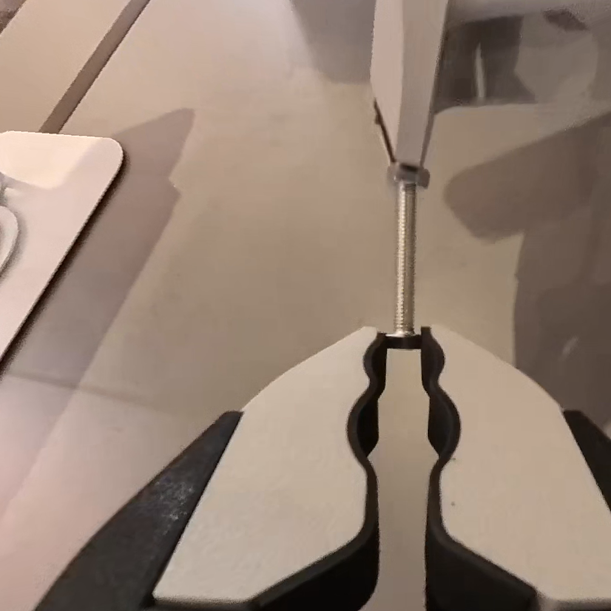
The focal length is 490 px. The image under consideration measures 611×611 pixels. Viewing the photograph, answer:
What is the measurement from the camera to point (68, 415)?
0.976 ft

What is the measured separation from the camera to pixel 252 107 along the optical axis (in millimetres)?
363

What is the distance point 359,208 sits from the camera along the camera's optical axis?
0.912 ft

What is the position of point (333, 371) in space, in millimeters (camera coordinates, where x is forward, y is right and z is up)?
(107, 7, -15)

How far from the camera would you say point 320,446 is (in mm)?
85

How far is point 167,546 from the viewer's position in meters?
0.071

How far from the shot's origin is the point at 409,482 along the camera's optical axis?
0.192 meters

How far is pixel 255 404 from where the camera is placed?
0.099m

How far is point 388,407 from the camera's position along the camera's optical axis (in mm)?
213

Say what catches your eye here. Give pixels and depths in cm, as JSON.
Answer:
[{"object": "table", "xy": [204, 227], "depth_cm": 32.5}, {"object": "white card", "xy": [35, 189], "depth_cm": 41.6}, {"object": "nut", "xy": [406, 173], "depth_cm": 12.4}, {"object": "bolt", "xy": [403, 265], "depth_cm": 12.7}]

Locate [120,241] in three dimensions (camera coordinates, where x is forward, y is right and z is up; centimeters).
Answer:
(35.3, -11.1, 3.6)
